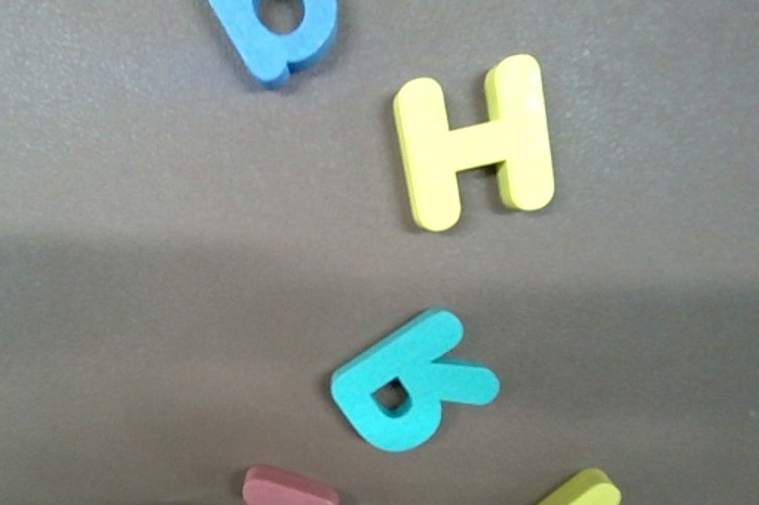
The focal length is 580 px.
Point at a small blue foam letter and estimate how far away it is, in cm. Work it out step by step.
Location: (406, 357)
Edge pixels: (352, 425), (453, 359)
Span in pixels = √((453 - 352)² + (425 - 359)²) = 121 px
True span ≈ 2.8 cm
Distance from the camera = focal length × true span / span in pixels = 580 × 2.8 / 121 = 13.4 cm
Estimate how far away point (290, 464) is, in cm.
14.9
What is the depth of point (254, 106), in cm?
12.9
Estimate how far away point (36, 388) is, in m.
0.146
